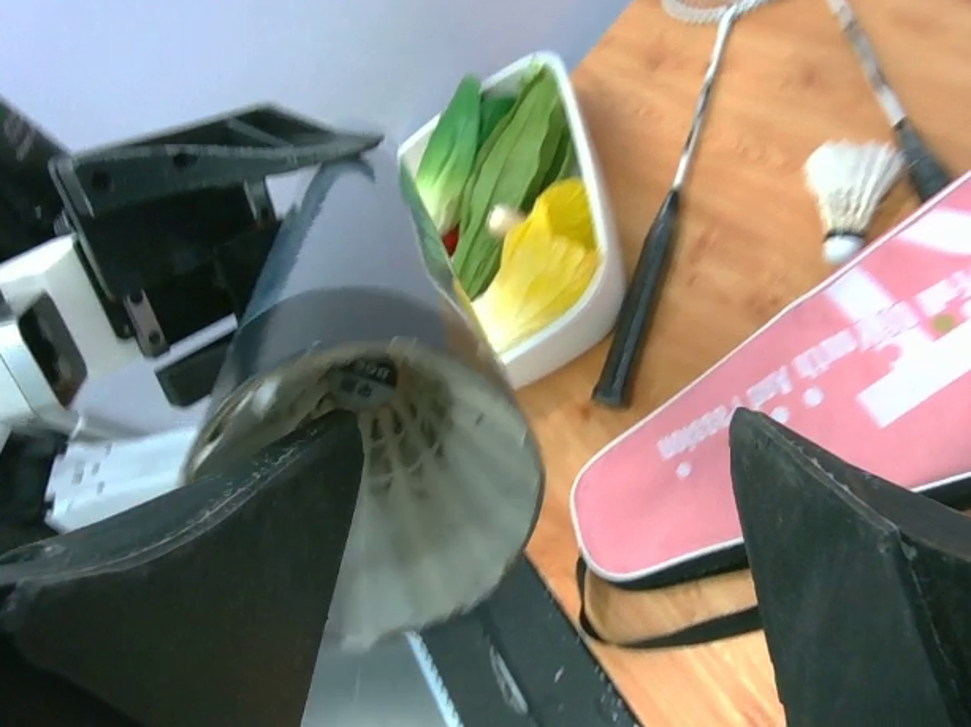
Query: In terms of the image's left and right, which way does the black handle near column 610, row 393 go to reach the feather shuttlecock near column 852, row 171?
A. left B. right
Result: B
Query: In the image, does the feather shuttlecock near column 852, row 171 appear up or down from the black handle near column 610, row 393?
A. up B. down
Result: A
